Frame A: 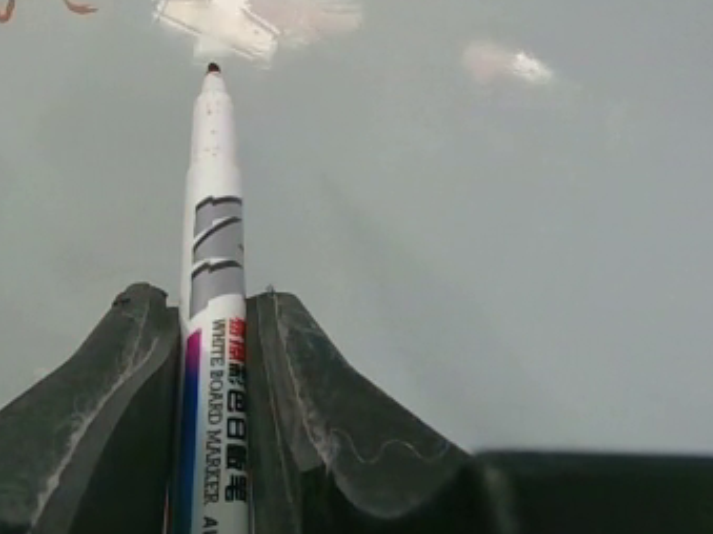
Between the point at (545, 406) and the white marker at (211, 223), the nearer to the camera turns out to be the white marker at (211, 223).
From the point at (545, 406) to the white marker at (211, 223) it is 13.5 centimetres.
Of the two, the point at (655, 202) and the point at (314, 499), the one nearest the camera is the point at (314, 499).
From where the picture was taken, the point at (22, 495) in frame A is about 6.8 centimetres away.
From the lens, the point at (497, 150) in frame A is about 22.5 centimetres away.
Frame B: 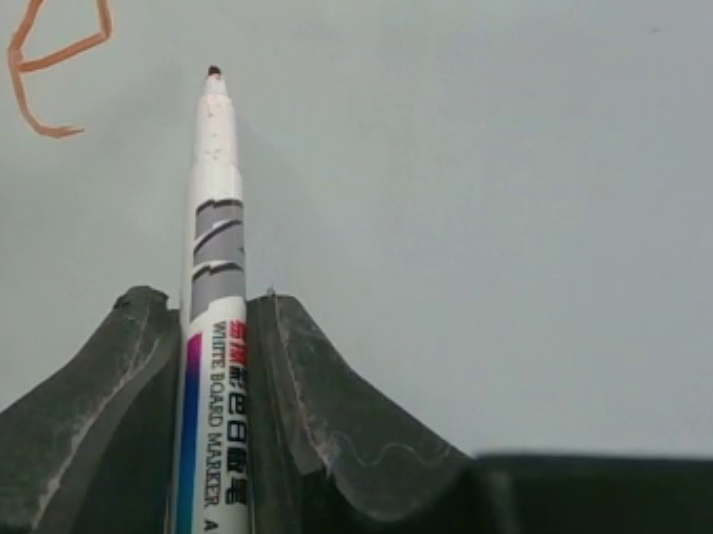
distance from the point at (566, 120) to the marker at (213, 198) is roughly 10.6 centimetres
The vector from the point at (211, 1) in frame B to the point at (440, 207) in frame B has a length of 7.4 centimetres.
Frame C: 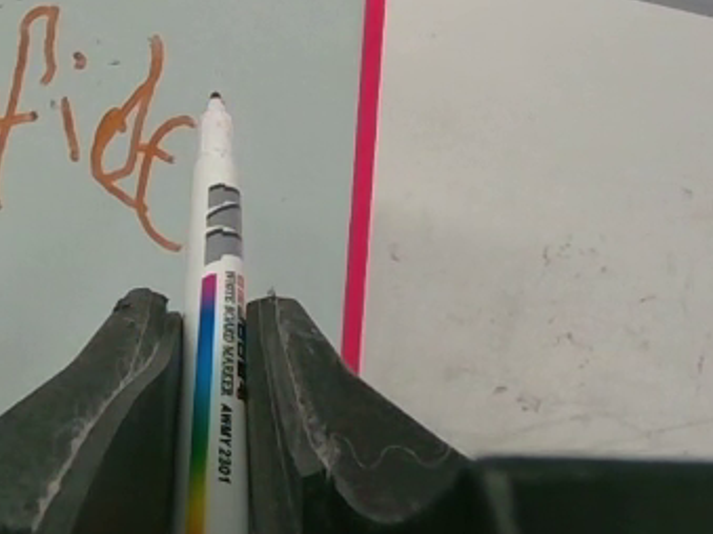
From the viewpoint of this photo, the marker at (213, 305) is 14.4 centimetres away.
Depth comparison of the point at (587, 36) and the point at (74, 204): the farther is the point at (587, 36).
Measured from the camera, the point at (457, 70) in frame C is 57.4 centimetres away.
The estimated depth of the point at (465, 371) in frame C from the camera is 44.2 centimetres.
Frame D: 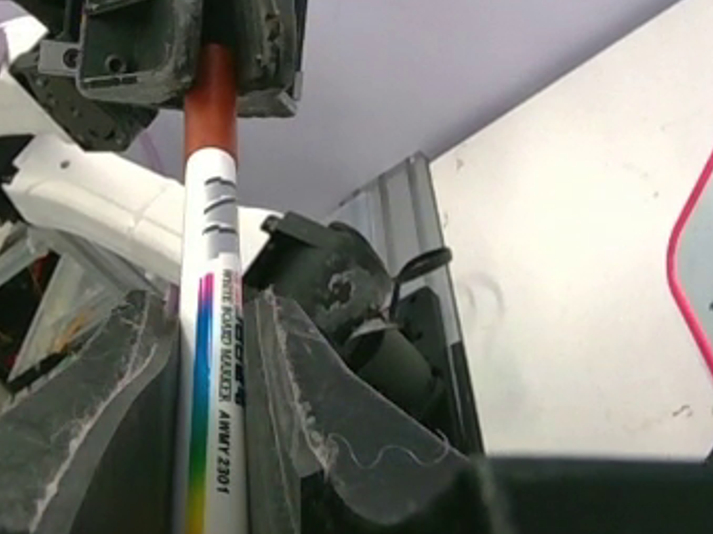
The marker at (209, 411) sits 12.2 centimetres from the camera.
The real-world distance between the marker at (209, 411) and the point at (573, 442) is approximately 41.7 centimetres.
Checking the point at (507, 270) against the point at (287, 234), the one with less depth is the point at (287, 234).
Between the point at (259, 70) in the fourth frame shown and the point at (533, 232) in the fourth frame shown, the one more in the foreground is the point at (259, 70) in the fourth frame shown.
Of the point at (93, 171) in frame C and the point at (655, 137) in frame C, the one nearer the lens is the point at (93, 171) in frame C.
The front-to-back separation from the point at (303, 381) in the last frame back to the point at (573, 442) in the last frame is 41.0 centimetres.
